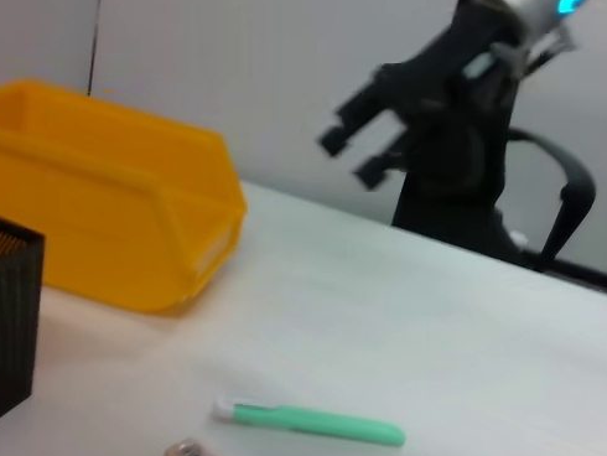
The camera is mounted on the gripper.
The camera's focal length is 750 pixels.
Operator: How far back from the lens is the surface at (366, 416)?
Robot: Roughly 0.517 metres.
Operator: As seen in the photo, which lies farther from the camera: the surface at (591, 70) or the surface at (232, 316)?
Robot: The surface at (591, 70).
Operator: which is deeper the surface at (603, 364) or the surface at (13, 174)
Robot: The surface at (603, 364).
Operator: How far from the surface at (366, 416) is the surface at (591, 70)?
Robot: Roughly 2.173 metres.
